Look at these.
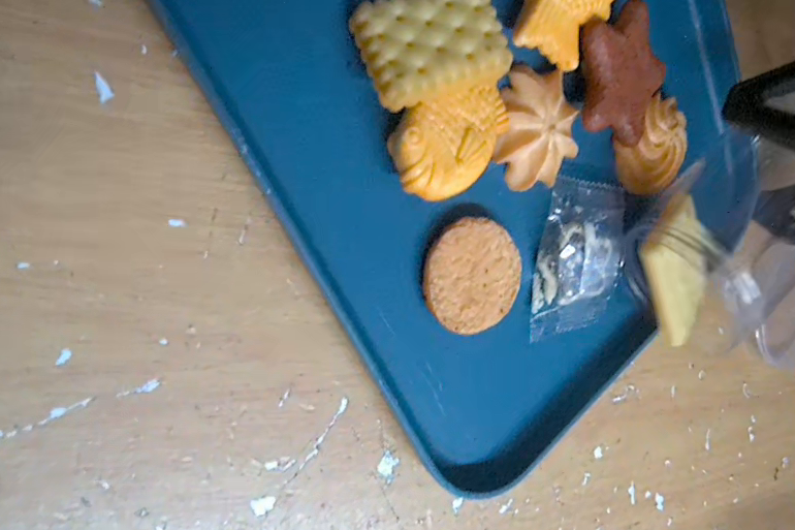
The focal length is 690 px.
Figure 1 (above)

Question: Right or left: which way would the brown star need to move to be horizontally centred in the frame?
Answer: Left.

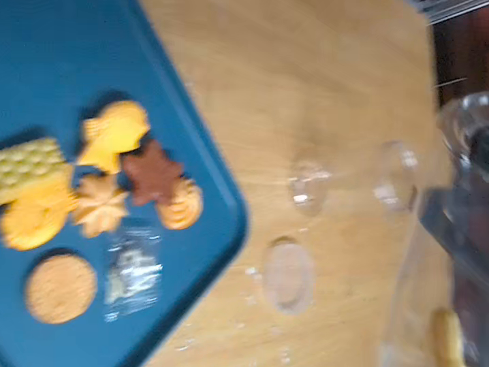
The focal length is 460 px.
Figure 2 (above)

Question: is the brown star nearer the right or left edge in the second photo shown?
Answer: Left.

